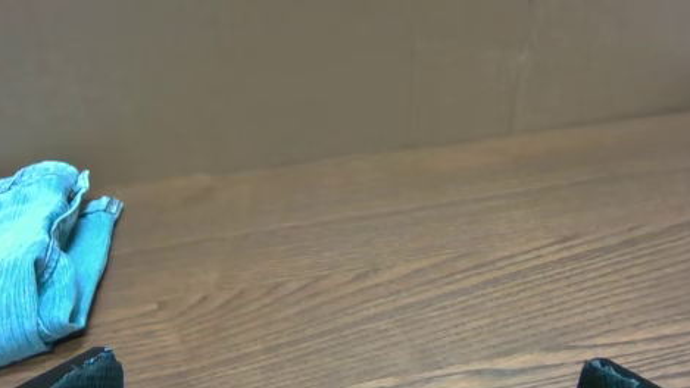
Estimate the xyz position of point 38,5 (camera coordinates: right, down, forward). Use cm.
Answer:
(-30.6, -18.9, 48.5)

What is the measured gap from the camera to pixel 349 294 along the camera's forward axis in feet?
1.26

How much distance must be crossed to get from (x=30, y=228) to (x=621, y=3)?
695 millimetres

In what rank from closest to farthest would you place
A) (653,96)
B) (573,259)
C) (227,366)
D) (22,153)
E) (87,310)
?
(227,366)
(87,310)
(573,259)
(22,153)
(653,96)

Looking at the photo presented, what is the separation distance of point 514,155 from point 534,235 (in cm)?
18.6

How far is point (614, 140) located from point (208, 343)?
0.56 m

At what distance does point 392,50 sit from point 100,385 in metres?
0.54

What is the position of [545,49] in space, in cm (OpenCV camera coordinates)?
(25.6, -18.5, 60.8)

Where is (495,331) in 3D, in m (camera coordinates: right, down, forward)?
(0.107, 0.098, 0.335)

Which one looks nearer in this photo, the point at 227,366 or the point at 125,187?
the point at 227,366

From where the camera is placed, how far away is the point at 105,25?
0.51 meters

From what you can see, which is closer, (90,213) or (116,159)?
(90,213)

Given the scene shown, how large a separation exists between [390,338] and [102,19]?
434mm

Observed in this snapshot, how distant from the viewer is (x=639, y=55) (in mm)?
639

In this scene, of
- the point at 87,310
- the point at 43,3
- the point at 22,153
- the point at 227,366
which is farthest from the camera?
the point at 22,153

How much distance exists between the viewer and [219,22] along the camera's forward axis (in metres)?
0.52

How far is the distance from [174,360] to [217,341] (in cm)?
3.1

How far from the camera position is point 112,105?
547mm

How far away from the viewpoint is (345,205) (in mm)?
515

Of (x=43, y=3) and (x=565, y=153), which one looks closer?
(x=43, y=3)

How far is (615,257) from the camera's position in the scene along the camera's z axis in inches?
15.77

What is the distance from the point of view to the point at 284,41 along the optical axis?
1.789 feet

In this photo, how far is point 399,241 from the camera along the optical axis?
17.56 inches
